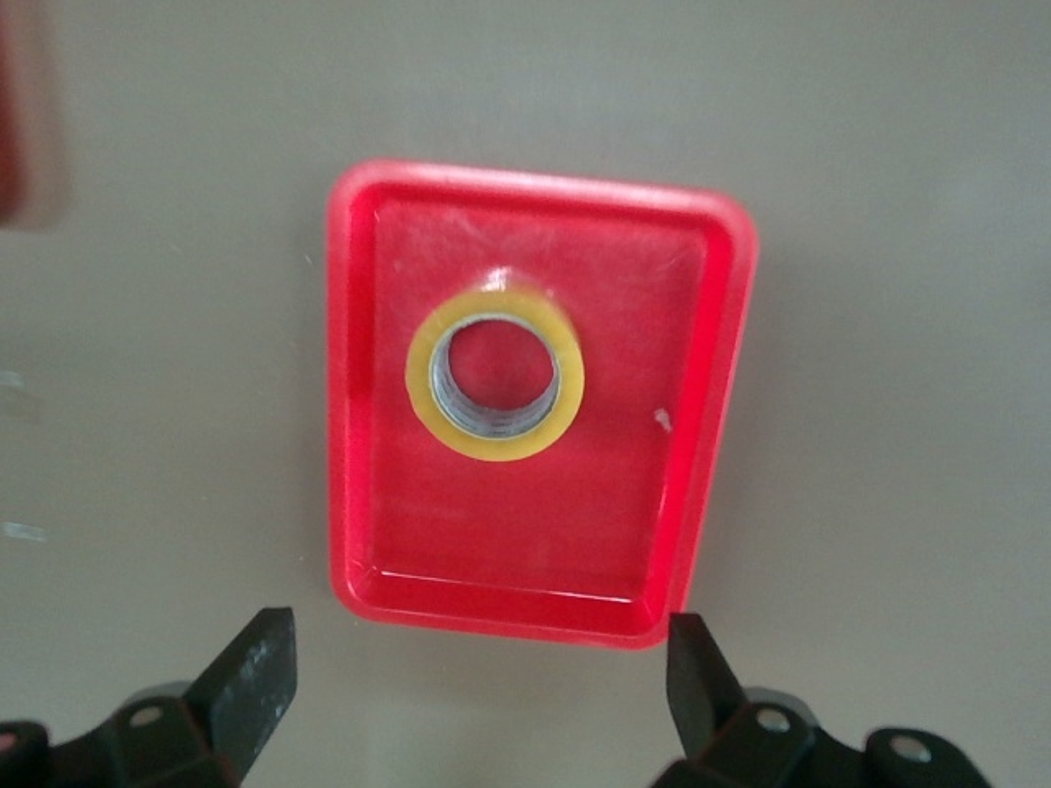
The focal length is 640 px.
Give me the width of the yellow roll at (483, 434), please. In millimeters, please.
roughly 111 mm
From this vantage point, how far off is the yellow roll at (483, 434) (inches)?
roughly 16.3 in
